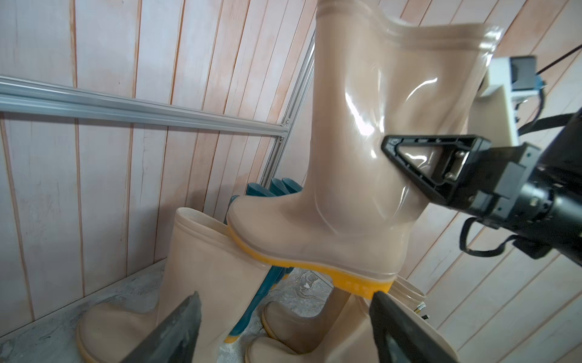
Which way should the end effector shift to line up with the beige boot seen at (102, 338), left or right?
Options: right | left
Answer:
left
how much do we translate the arm in the plane perpendicular to the gripper's axis to target the metal rail seen at (53, 96)
Options: right: 27.7 centimetres, down: 6.8 centimetres | left: 27.7 centimetres, down: 6.8 centimetres | left: 27.7 centimetres, up: 6.8 centimetres | right: 27.7 centimetres, up: 6.8 centimetres
Answer:
left: 27.7 centimetres, up: 6.8 centimetres
Along the approach direction, how far must the gripper still advance to reach the metal rail seen at (53, 96)?
Options: 13.8 centimetres | 19.9 centimetres
Answer:
19.9 centimetres
What is the forward (approach-axis) distance from the jaw tips to the beige boot seen at (102, 338)?
Options: 12.4 centimetres | 21.0 centimetres
Answer:
12.4 centimetres
